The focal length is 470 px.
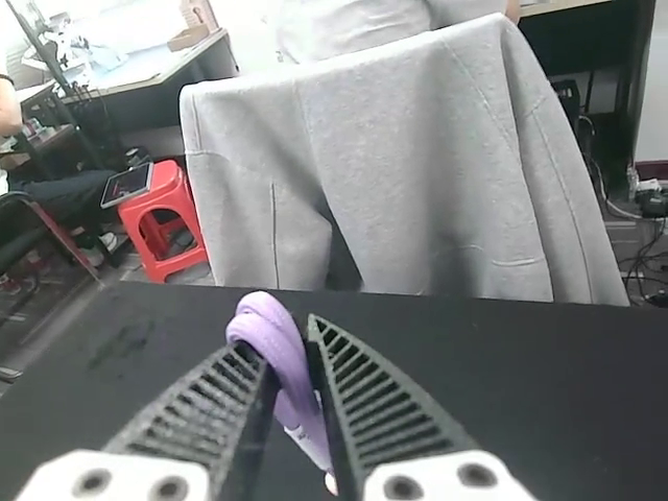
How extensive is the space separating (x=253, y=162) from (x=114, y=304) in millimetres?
339

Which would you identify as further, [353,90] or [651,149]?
[651,149]

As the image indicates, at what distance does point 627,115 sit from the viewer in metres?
1.501

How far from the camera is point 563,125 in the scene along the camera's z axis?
576 mm

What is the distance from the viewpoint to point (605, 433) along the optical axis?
0.386m

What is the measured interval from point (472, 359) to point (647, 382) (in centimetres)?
14.7

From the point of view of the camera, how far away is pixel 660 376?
405 mm

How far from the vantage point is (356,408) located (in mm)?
96

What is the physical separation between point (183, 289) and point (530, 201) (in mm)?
515

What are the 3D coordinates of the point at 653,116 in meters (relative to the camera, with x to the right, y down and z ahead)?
(1.000, -0.397, 1.448)

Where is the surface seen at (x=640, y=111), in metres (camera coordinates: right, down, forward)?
(0.957, -0.412, 1.446)

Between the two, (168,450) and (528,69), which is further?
(528,69)

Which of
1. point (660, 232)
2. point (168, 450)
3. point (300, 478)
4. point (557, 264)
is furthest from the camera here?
point (660, 232)

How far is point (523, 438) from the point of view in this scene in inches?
15.91

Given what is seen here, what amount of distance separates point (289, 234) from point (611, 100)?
132.1cm

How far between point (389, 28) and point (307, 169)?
0.843 feet

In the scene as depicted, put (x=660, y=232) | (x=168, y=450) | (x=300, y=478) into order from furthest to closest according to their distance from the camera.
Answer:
(x=660, y=232), (x=300, y=478), (x=168, y=450)

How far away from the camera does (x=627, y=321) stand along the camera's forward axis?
45.4 cm

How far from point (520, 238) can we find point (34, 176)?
1.853 m

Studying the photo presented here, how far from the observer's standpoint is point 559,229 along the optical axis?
61.6 cm

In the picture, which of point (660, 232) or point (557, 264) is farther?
point (660, 232)

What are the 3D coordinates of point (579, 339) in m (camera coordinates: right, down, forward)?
(0.242, 0.090, 0.456)

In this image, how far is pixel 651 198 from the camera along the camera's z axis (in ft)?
4.583
